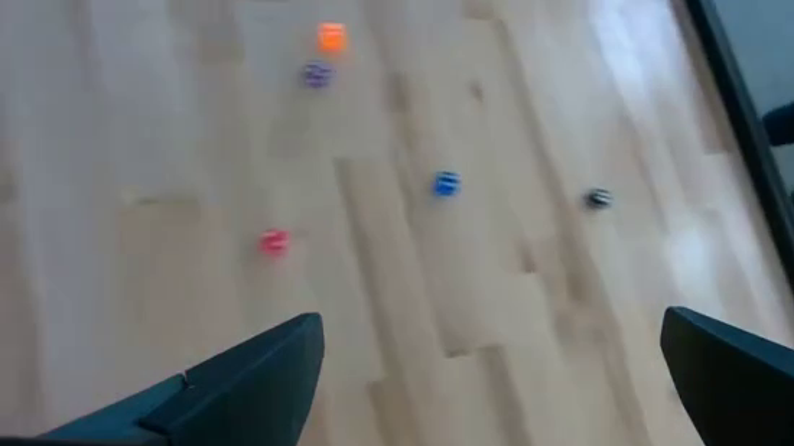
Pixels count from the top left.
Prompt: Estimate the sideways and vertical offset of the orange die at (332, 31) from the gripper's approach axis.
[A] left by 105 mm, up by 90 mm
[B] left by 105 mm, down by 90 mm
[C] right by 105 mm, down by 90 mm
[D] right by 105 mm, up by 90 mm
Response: [A]

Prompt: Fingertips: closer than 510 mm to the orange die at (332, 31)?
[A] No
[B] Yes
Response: [B]

